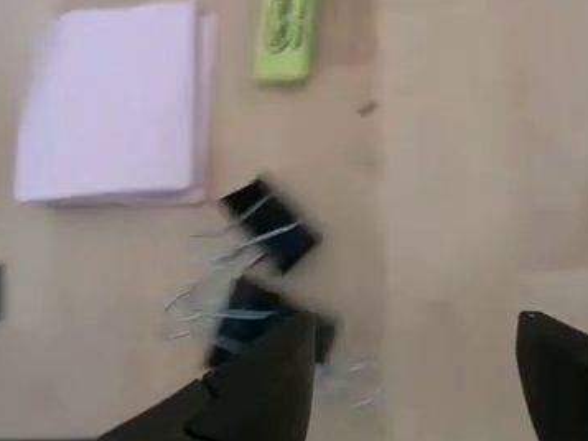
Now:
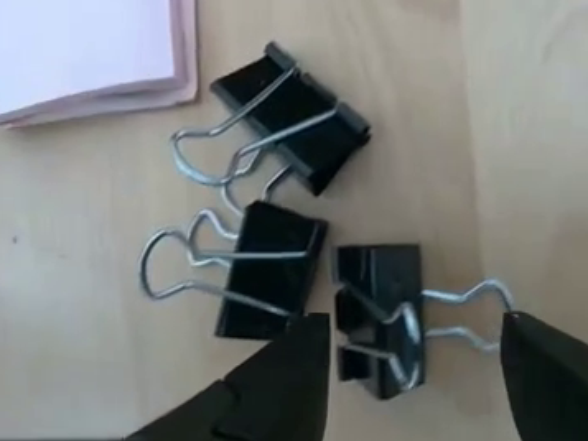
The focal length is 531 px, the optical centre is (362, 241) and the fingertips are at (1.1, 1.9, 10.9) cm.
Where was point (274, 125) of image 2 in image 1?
[258, 230]
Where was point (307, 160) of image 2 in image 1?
[278, 254]
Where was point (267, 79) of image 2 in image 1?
[256, 198]
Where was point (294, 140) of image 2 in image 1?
[270, 240]
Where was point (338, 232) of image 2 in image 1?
[292, 302]
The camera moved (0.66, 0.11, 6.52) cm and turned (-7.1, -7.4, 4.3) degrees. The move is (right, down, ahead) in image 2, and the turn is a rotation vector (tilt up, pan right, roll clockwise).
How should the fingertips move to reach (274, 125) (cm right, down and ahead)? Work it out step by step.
In image 1: (258, 230)
Lens distortion: small
With the camera's turn undone = (258, 230) rotated by (7.1, 7.4, -4.3) degrees = (324, 170)
Disparity in x = 324 − 274 = 50 px
Pixels from centre = 324 − 362 = -38 px
Depth = (focal length × move right − pixels from centre × move ahead) ÷ disparity = (531 × 0.66 − (-38) × 6.52) ÷ 50 = (350.46 − (-247.76)) ÷ 50 = 598.22 ÷ 50 = 12.0 cm
Right of the camera = (x − centre x) × depth ÷ focal length = (274 − 362) × 12.0 ÷ 531 = -2.0 cm
Down from the camera = (y − centre y) × depth ÷ focal length = (125 − 241) × 12.0 ÷ 531 = -2.6 cm
From the fingertips = (right, down, depth) − fingertips = (-2.0, -2.6, 12.0) − (1.1, 1.9, 10.9) = (-3.1, -4.5, 1.1) cm
Between the fingers? no
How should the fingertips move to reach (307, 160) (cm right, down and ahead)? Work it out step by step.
In image 1: (278, 254)
Lens distortion: small
With the camera's turn undone = (278, 254) rotated by (7.1, 7.4, -4.3) degrees = (346, 192)
Disparity in x = 346 − 307 = 39 px
Pixels from centre = 346 − 362 = -16 px
Depth = (focal length × move right − pixels from centre × move ahead) ÷ disparity = (531 × 0.66 − (-16) × 6.52) ÷ 39 = (350.46 − (-104.32)) ÷ 39 = 454.78 ÷ 39 = 11.7 cm
Right of the camera = (x − centre x) × depth ÷ focal length = (307 − 362) × 11.7 ÷ 531 = -1.2 cm
Down from the camera = (y − centre y) × depth ÷ focal length = (160 − 241) × 11.7 ÷ 531 = -1.8 cm
From the fingertips = (right, down, depth) − fingertips = (-1.2, -1.8, 11.7) − (1.1, 1.9, 10.9) = (-2.3, -3.7, 0.8) cm
Between the fingers? no
